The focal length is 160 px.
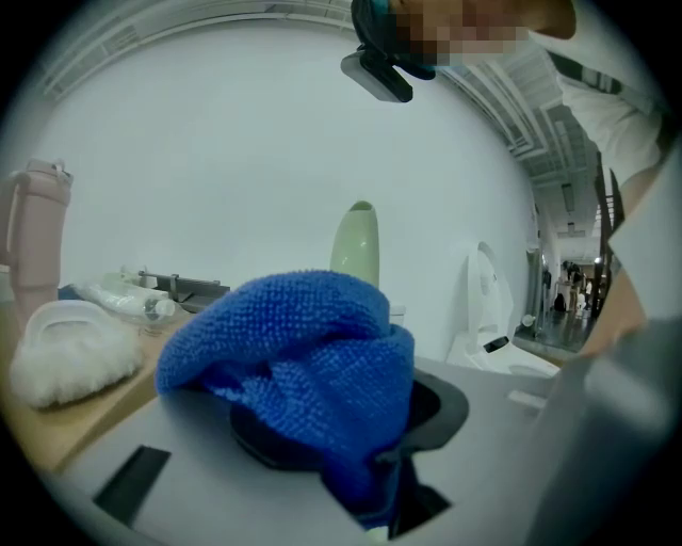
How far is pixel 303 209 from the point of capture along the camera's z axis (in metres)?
0.505

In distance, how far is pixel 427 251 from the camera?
2.154ft

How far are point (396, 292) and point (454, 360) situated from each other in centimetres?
50.6

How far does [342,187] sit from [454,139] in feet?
3.097

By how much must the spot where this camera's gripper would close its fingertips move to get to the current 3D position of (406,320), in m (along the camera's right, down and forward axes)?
(0.263, 0.156, 0.528)

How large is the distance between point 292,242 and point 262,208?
5.91 inches

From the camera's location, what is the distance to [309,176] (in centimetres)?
50.7

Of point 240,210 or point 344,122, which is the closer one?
point 240,210

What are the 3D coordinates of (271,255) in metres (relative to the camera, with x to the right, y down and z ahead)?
(-0.225, -0.050, 0.482)

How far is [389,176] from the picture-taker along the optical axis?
59.3 cm

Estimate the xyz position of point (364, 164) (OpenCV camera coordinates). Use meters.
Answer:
(0.089, -0.418, 0.562)

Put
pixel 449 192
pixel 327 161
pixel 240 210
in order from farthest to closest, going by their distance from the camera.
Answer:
pixel 449 192 → pixel 327 161 → pixel 240 210

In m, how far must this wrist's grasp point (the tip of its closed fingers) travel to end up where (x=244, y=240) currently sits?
0.493

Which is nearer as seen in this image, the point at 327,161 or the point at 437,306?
the point at 327,161

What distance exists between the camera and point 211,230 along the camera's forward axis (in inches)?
16.74

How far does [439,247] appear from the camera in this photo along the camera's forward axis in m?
0.677

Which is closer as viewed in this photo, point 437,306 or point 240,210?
point 240,210

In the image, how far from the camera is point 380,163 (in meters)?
0.582

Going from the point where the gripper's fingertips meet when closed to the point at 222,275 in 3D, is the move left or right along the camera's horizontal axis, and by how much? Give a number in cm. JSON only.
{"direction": "left", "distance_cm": 38.8}

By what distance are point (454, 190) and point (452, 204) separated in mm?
97

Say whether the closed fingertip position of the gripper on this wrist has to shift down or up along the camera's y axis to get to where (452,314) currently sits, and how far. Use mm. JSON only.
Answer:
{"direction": "down", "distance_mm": 171}

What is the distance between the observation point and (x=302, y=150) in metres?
0.496

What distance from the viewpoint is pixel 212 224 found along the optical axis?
42.5 cm

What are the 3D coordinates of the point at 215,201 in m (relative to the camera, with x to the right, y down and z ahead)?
(-0.415, -0.230, 0.424)

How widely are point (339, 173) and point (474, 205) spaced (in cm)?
84.2

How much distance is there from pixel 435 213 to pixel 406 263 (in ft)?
0.973

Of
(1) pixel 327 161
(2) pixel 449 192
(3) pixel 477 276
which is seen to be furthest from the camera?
(2) pixel 449 192
